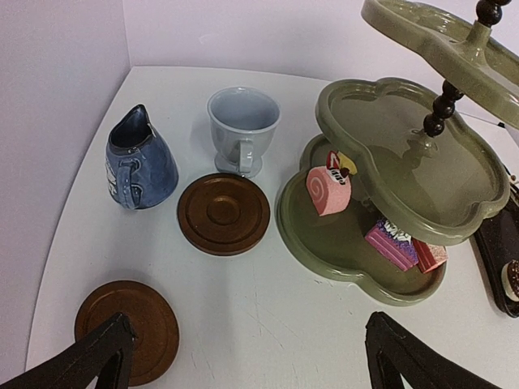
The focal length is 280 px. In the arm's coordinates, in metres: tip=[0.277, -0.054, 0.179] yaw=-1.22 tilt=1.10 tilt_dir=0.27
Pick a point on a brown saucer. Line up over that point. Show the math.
Brown saucer: at (224, 210)
Going straight down, the gripper lands at: (225, 354)
Gap right in the image ≈ -0.008 m
Gap up in the image ≈ 0.165 m
Image right, in the arm's axes = (cos(yaw), sin(yaw)) = (cos(-1.22), sin(-1.22)) = (0.344, -0.939)
Image up, in the arm's axes = (-sin(yaw), cos(yaw)) = (0.939, 0.344)
Move = gap right · image right + gap up · image up = -0.008 · (0.344, -0.939) + 0.165 · (0.939, 0.344) = (0.152, 0.064) m
New position = tip + move = (0.277, -0.054) + (0.152, 0.064) = (0.429, 0.010) m
Distance to move = √(0.152² + 0.064²) = 0.165 m
Lined up before moving (within 0.02 m)? 0.165 ≥ 0.02, so no
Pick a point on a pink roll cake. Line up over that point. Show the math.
Pink roll cake: at (328, 188)
Going straight down, the gripper lands at: (225, 354)
Gap right in the image ≈ 0.109 m
Gap up in the image ≈ 0.175 m
Image right, in the arm's axes = (cos(yaw), sin(yaw)) = (cos(-1.22), sin(-1.22)) = (0.344, -0.939)
Image up, in the arm's axes = (-sin(yaw), cos(yaw)) = (0.939, 0.344)
Move = gap right · image right + gap up · image up = 0.109 · (0.344, -0.939) + 0.175 · (0.939, 0.344) = (0.202, -0.042) m
New position = tip + move = (0.277, -0.054) + (0.202, -0.042) = (0.479, -0.096) m
Distance to move = √(0.202² + (-0.042)²) = 0.206 m
Lined up before moving (within 0.02 m)? 0.206 ≥ 0.02, so no
